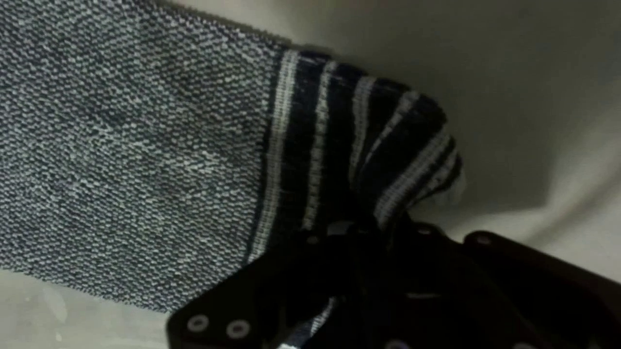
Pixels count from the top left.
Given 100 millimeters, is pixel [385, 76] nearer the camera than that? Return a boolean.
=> false
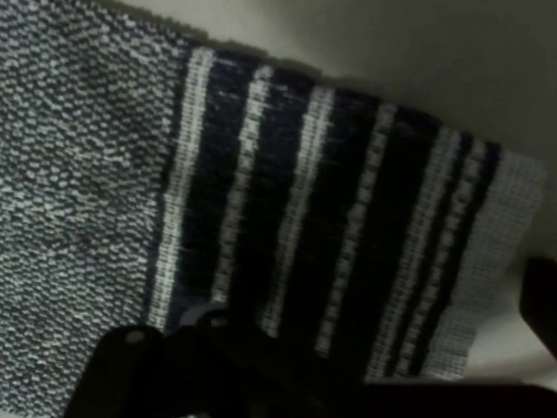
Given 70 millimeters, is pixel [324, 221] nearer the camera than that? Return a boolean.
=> false
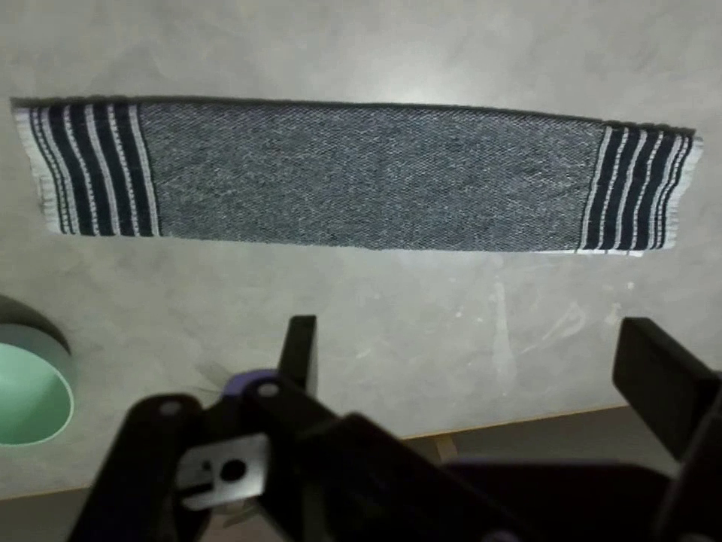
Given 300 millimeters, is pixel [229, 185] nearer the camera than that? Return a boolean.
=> false
